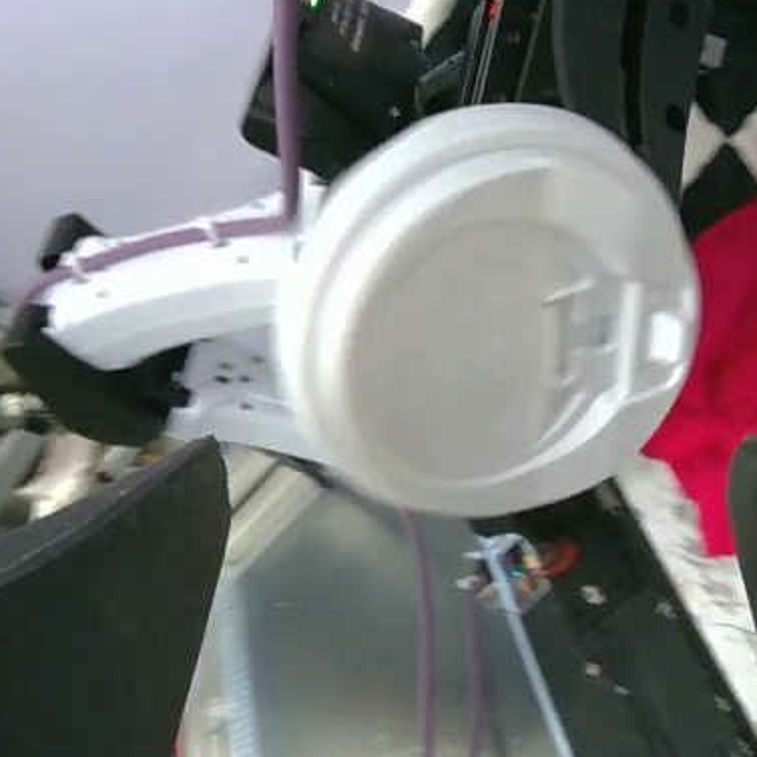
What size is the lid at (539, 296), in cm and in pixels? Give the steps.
True span ~ 8.7 cm
Edge pixels: (277, 362), (692, 259)
Span in the image = sqrt((692 - 277)**2 + (362 - 259)**2) = 428 px
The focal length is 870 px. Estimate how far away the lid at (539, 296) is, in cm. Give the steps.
Depth = focal length * true span / span in the image = 870 * 8.7 / 428 = 17.7 cm
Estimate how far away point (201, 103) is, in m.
0.74
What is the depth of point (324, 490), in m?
0.98
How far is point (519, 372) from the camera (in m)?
0.18
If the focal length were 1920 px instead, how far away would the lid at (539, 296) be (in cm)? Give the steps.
Depth = focal length * true span / span in the image = 1920 * 8.7 / 428 = 39.0 cm
